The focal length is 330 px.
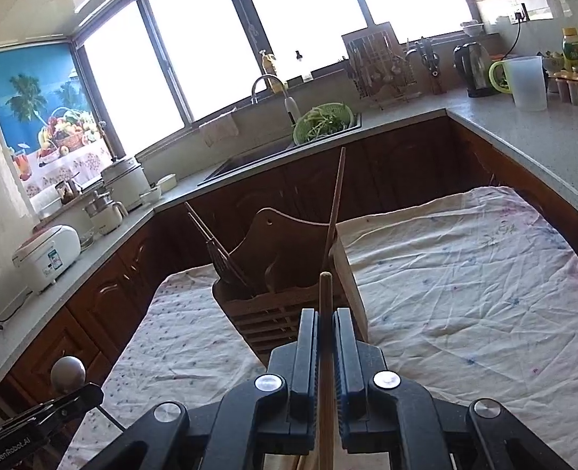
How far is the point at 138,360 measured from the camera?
53.3 cm

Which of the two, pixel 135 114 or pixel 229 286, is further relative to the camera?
pixel 135 114

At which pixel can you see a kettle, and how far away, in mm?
(472,70), 1017 mm

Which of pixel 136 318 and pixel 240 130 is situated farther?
pixel 240 130

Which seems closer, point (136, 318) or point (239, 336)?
point (239, 336)

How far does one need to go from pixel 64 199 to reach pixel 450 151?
2.03 m

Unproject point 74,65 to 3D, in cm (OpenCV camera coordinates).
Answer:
(-169.2, -127.8, 187.9)

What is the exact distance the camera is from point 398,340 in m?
0.36

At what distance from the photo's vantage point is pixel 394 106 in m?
1.39

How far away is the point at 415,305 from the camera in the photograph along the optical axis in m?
0.40

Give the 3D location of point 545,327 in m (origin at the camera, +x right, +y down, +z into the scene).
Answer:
(0.273, 0.102, 0.263)

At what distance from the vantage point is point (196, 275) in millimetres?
730

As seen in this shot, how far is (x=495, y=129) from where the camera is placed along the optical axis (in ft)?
2.23

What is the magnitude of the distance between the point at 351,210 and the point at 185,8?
5.667 ft

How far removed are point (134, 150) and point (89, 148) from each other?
1.217 feet

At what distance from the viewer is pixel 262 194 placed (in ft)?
4.63

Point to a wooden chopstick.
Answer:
[326, 400]

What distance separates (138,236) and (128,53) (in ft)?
4.79

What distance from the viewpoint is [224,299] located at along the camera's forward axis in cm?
36.9
